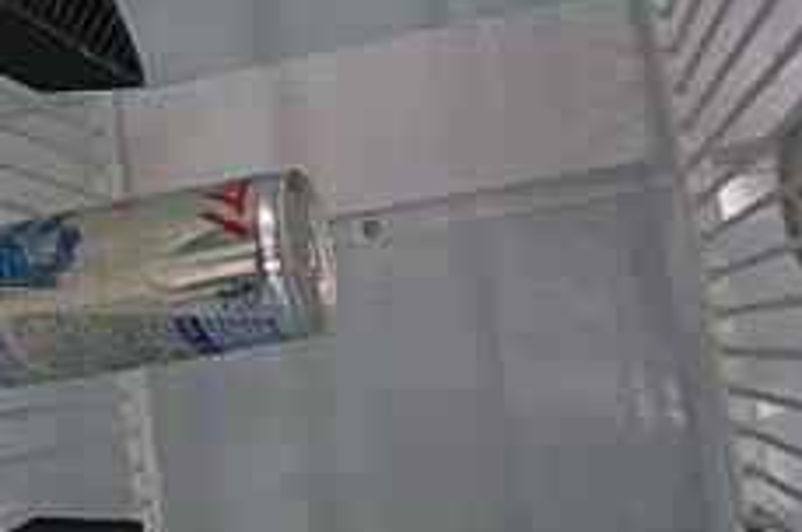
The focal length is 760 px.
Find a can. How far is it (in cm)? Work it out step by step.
Position in the image: (124, 285)
Opposite edges: (90, 206), (120, 368)
Apparent size = √((120 - 90)² + (368 - 206)²) = 165 px
True size ≈ 4.9 cm
Depth = focal length · true size / apparent size = 760 · 4.9 / 165 = 22.6 cm
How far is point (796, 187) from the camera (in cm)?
21.9
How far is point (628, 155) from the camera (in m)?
0.36
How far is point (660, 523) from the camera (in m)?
0.36
